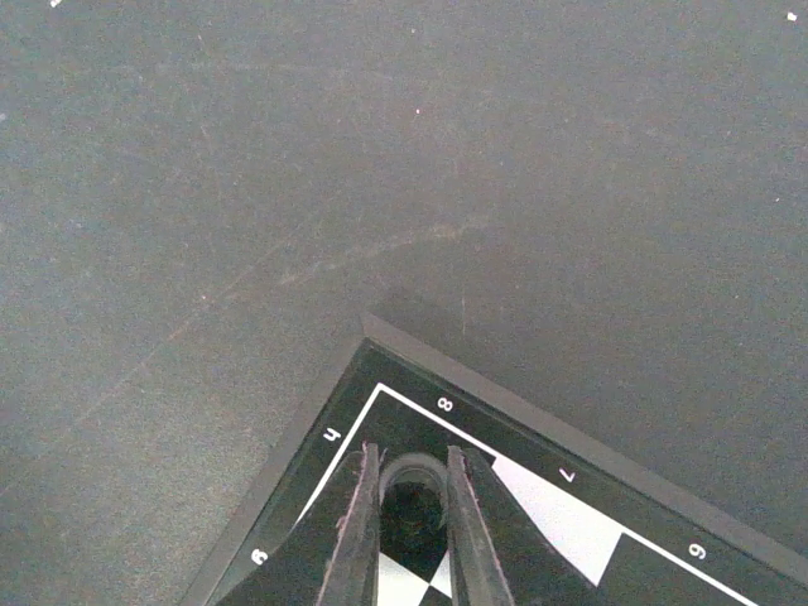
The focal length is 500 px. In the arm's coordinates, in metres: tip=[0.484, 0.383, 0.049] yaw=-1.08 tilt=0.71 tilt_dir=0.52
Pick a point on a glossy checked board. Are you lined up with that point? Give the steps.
Glossy checked board: pixel (644, 539)
Spot straight below the gripper: (415, 469)
Offset right in the picture ~ 0.051 m
Offset up in the picture ~ -0.016 m
Picture right, in the arm's axes = (cos(yaw), sin(yaw)) = (cos(-1.08), sin(-1.08)) = (0.471, -0.882)
Picture up, in the arm's axes = (-sin(yaw), cos(yaw)) = (0.882, 0.471)
Move = offset right * picture right + offset up * picture up = 0.051 * (0.471, -0.882) + (-0.016) * (0.882, 0.471) = (0.010, -0.053) m
Goal = tip + move = (0.484, 0.383) + (0.010, -0.053) = (0.494, 0.330) m
Distance to move = sqrt(0.010**2 + (-0.053)**2) = 0.054 m
Lined up (within 0.02 m)? 0.054 >= 0.02, so no
